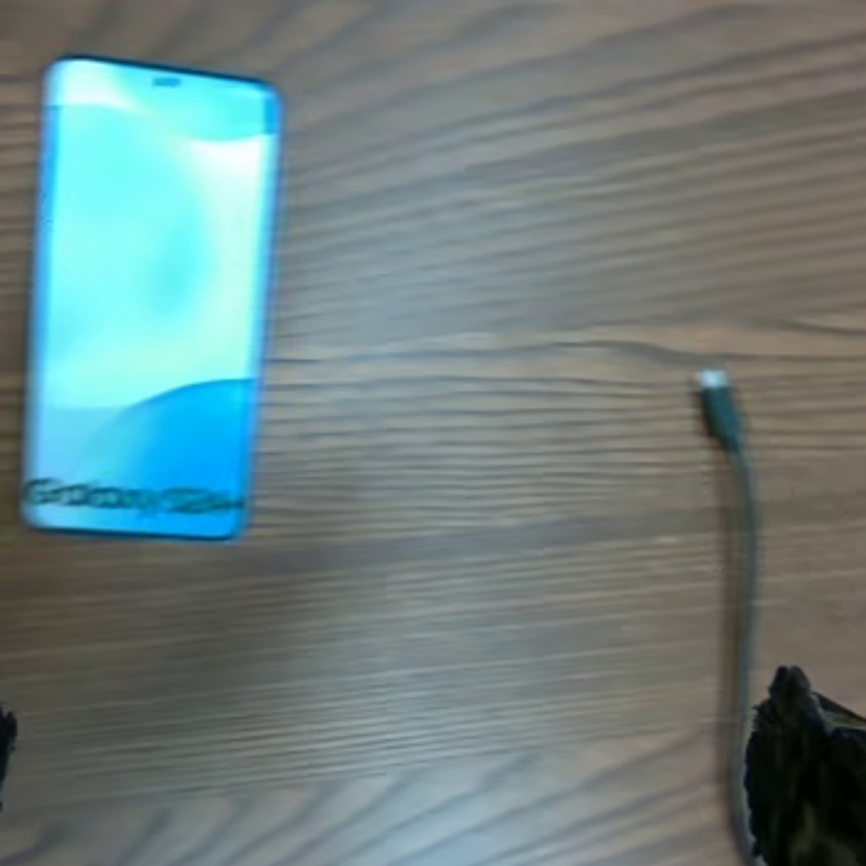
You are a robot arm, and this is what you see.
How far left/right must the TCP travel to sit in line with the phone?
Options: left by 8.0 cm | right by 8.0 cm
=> left by 8.0 cm
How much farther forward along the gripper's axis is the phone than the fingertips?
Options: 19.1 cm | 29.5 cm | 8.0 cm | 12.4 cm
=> 19.1 cm
